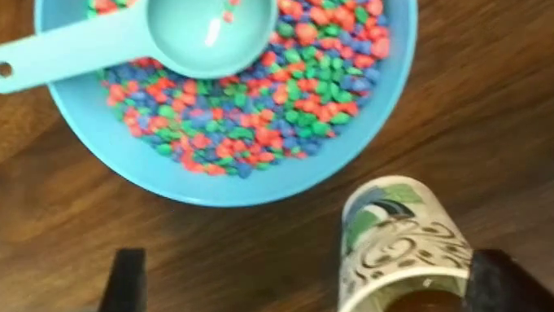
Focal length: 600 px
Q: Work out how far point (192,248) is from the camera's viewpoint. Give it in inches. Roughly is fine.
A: Approx. 16 inches.
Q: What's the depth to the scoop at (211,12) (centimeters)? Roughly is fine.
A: Approx. 30 centimeters.
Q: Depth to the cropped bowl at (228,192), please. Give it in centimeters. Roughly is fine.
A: Approx. 33 centimeters.
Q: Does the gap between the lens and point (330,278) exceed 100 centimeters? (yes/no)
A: No.
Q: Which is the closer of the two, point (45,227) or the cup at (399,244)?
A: The cup at (399,244).
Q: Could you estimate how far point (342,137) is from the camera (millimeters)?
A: Approx. 315 millimeters.
